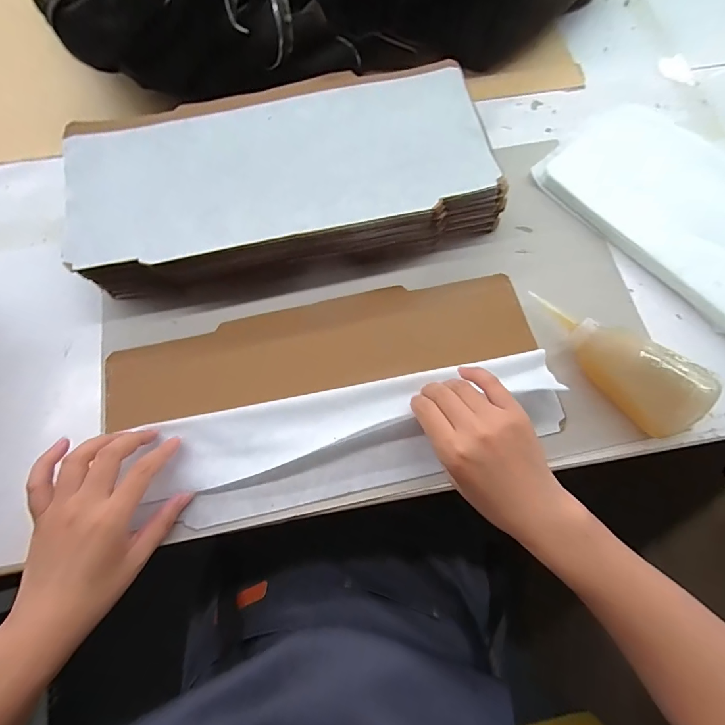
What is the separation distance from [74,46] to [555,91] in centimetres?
56.6

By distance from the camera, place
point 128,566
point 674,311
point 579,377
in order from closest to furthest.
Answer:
point 128,566 < point 579,377 < point 674,311

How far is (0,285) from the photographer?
1.348ft

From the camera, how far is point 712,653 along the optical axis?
0.270 m

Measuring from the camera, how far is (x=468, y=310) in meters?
0.410

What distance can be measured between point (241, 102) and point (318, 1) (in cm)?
14.7

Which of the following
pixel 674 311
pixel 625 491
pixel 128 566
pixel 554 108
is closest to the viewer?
pixel 128 566

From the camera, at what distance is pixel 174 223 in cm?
37.3

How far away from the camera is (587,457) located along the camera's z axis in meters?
0.352

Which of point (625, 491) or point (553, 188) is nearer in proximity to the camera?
point (553, 188)

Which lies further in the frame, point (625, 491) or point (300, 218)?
point (625, 491)

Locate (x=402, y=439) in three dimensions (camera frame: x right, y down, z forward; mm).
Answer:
(38, 72, 357)

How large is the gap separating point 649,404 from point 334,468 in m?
0.276

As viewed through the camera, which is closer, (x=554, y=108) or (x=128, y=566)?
(x=128, y=566)

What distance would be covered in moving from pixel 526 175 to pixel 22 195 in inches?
22.98

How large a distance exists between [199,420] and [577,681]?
3.378 ft

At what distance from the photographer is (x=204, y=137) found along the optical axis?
396mm

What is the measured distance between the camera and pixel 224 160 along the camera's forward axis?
0.385 meters

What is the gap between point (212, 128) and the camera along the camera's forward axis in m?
0.401

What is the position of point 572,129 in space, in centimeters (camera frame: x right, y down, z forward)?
(25.7, -28.5, 46.7)

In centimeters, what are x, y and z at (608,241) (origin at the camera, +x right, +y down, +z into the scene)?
(27.2, -13.3, 42.2)

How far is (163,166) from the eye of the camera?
38.7 cm

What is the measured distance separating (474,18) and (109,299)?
0.546m
